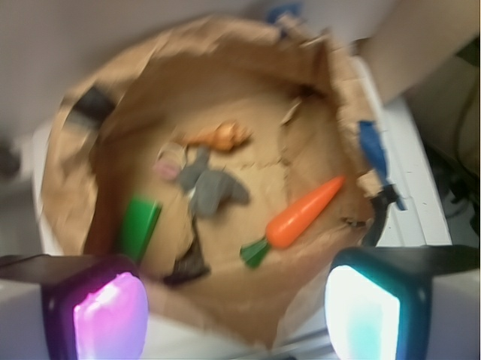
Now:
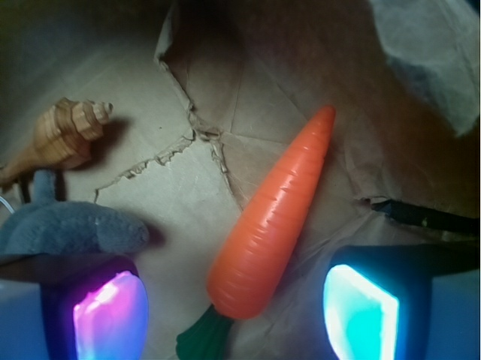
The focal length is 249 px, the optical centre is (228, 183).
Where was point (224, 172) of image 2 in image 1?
[286, 183]
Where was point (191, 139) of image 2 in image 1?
[277, 161]
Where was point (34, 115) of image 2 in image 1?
[202, 115]
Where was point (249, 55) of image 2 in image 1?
[318, 133]
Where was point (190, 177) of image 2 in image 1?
[270, 179]
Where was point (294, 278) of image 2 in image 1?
[300, 241]
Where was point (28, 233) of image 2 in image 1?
[215, 175]
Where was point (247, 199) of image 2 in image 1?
[292, 199]
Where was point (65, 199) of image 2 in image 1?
[206, 164]
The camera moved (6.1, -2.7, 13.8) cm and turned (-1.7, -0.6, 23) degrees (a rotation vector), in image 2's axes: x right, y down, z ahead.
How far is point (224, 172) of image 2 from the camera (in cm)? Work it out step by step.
In image 1: (286, 183)
Lens distortion: small
Corrected for the turn = (286, 183) rotated by (1.7, 0.6, -23) degrees = (283, 153)
Shift in x = 283 − 224 = 59 px
Pixels from centre = 283 − 228 = 55 px
Depth = (focal length × move right − pixels from centre × move ahead) ÷ shift = (249 × 6.1 − 55 × 13.8) ÷ 59 = (1518.9 − 759) ÷ 59 = 759.9 ÷ 59 = 12.9 cm
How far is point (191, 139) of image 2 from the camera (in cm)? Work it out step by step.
In image 1: (277, 161)
Lens distortion: small
Corrected for the turn = (277, 161) rotated by (1.7, 0.6, -23) degrees = (266, 136)
Shift in x = 266 − 191 = 75 px
Pixels from centre = 266 − 228 = 38 px
Depth = (focal length × move right − pixels from centre × move ahead) ÷ shift = (249 × 6.1 − 38 × 13.8) ÷ 75 = (1518.9 − 524.4) ÷ 75 = 994.5 ÷ 75 = 13.3 cm
